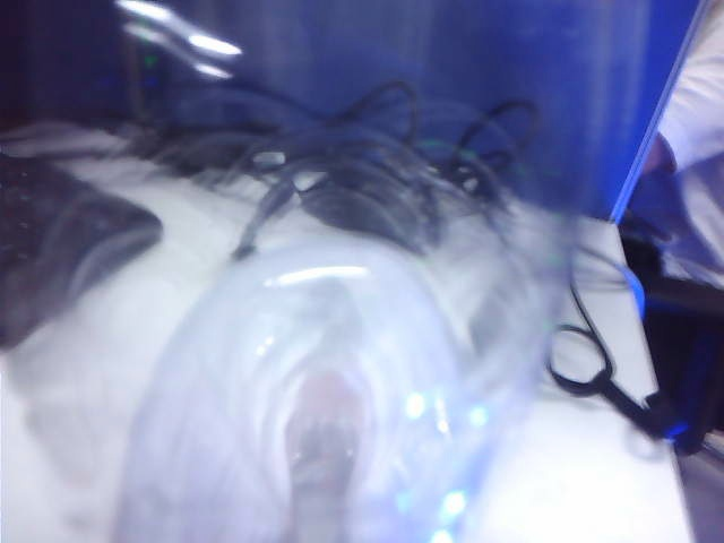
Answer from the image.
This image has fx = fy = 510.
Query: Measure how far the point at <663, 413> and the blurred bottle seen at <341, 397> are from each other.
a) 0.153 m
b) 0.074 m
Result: a
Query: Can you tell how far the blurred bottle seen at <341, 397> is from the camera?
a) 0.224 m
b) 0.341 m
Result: a
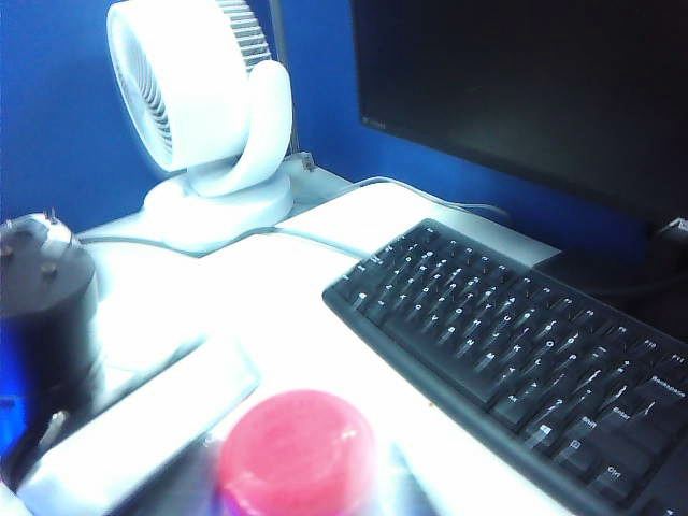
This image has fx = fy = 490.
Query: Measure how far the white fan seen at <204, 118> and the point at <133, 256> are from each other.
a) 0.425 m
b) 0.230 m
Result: b
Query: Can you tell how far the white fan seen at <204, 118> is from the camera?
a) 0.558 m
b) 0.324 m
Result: a
